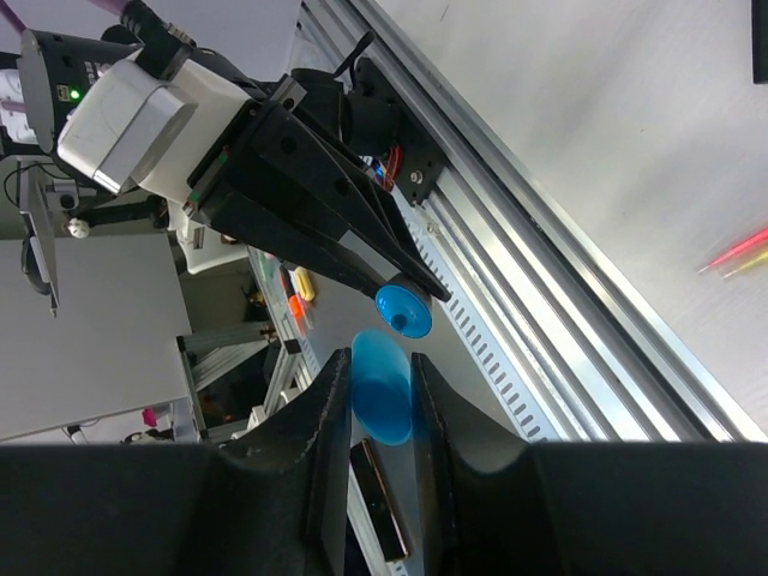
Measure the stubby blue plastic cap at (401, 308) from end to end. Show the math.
Actual size ≈ 2.7 cm
Opposite edges: (384, 287), (425, 335)
Apparent size = √((425 - 384)² + (335 - 287)²) = 63 px
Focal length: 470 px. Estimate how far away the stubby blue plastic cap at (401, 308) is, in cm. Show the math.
Depth = focal length · actual size / apparent size = 470 · 2.7 / 63 = 20.1 cm
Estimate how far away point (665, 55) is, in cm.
28.5
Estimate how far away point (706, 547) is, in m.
0.03
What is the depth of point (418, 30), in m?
0.47
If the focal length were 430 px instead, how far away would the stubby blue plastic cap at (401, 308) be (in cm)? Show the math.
Depth = focal length · actual size / apparent size = 430 · 2.7 / 63 = 18.4 cm
